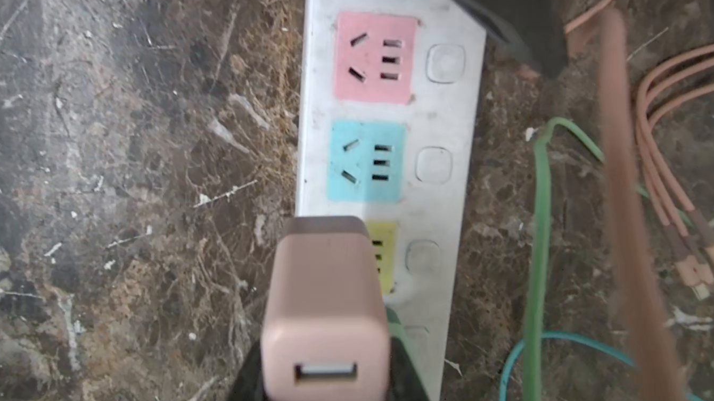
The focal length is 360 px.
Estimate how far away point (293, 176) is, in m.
0.186
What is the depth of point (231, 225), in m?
0.187
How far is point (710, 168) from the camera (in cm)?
21.1
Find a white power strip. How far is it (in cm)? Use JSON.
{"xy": [428, 159], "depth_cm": 16.0}
